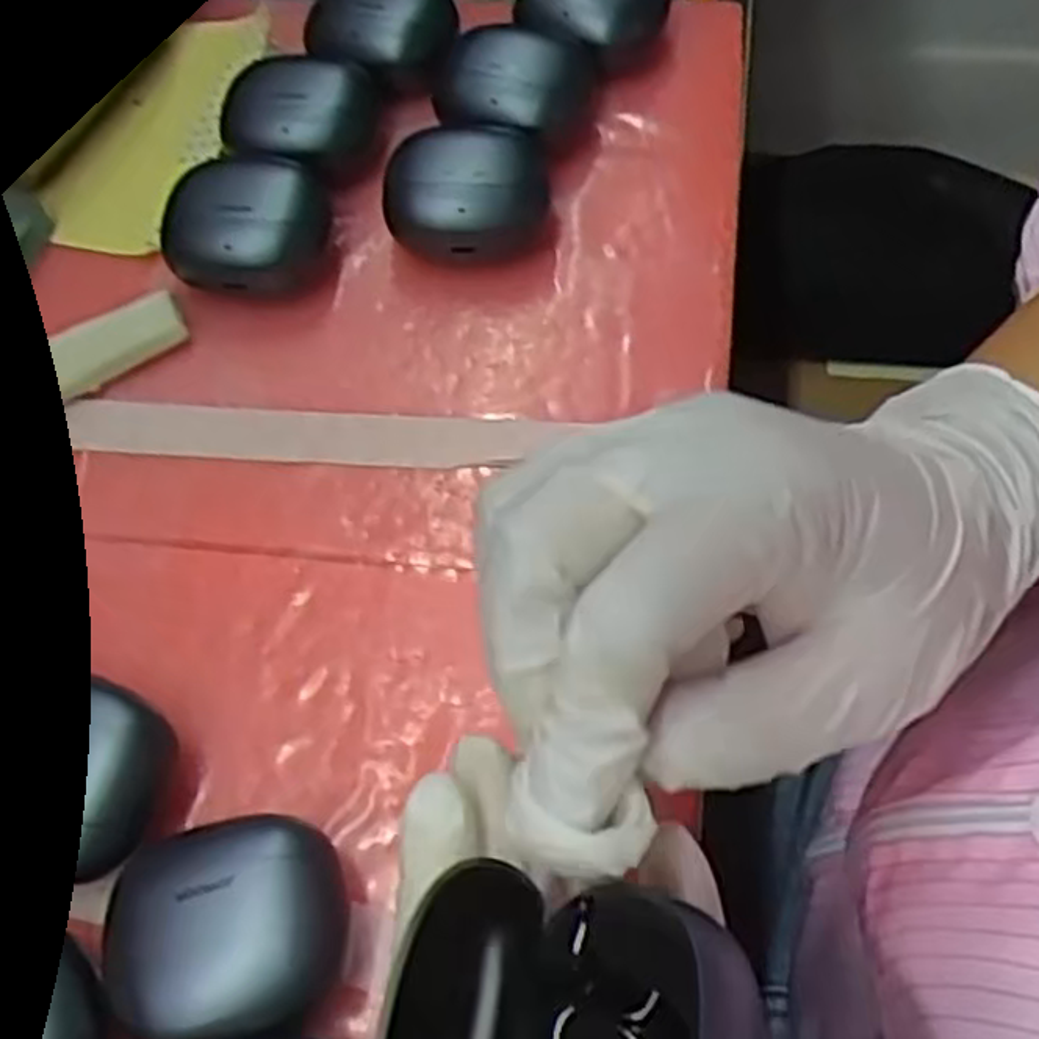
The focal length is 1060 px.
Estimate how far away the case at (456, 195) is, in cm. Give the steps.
Endpoints: (383, 195), (551, 195)
Real span ≈ 5.8 cm
Span in pixels = 551 − 383 = 168 px
Depth = focal length × real span ÷ span in pixels = 1060 × 5.8 ÷ 168 = 36.6 cm
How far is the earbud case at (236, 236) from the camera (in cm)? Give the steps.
Endpoints: (159, 231), (331, 231)
Real span ≈ 5.8 cm
Span in pixels = 331 − 159 = 172 px
Depth = focal length × real span ÷ span in pixels = 1060 × 5.8 ÷ 172 = 35.7 cm
